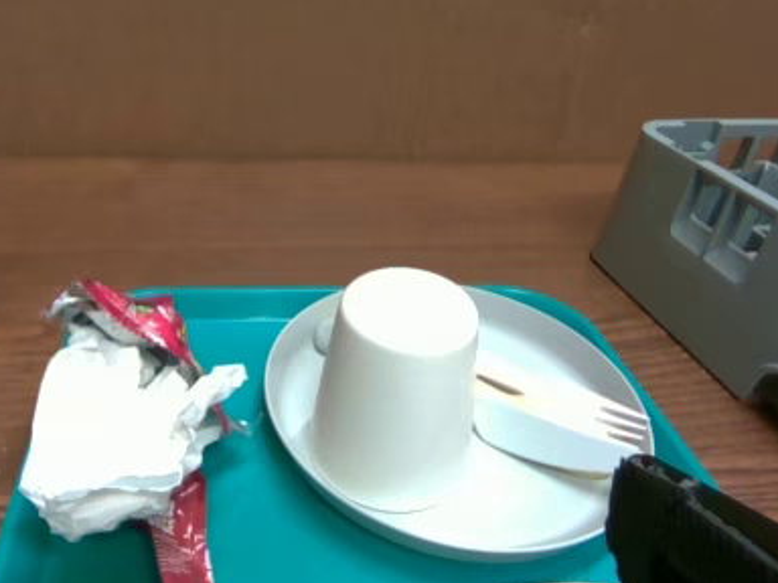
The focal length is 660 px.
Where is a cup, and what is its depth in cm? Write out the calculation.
Location: (398, 383)
Endpoints: (386, 497), (404, 267)
Apparent size = √((404 − 386)² + (497 − 267)²) = 231 px
Actual size ≈ 9.6 cm
Depth = focal length × actual size ÷ apparent size = 660 × 9.6 ÷ 231 = 27.4 cm
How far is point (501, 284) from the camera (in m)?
0.455
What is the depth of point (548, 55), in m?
0.602
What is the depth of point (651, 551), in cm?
8.5
